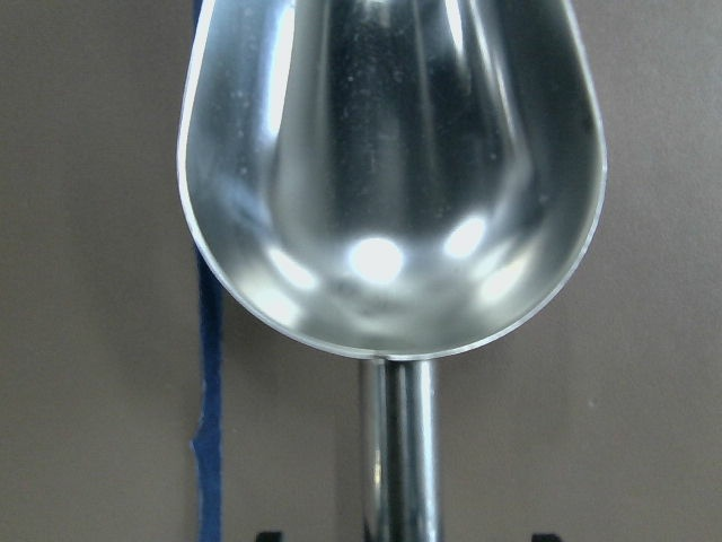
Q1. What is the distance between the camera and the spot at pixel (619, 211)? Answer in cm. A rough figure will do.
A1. ~17cm

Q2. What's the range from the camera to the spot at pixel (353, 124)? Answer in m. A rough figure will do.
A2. ~0.14m

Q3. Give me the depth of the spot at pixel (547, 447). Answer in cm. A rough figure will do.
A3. ~17cm

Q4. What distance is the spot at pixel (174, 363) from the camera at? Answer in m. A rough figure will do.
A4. ~0.16m

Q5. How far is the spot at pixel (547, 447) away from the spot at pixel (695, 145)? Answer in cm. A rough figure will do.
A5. ~11cm

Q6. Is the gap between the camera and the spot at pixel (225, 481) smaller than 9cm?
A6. No

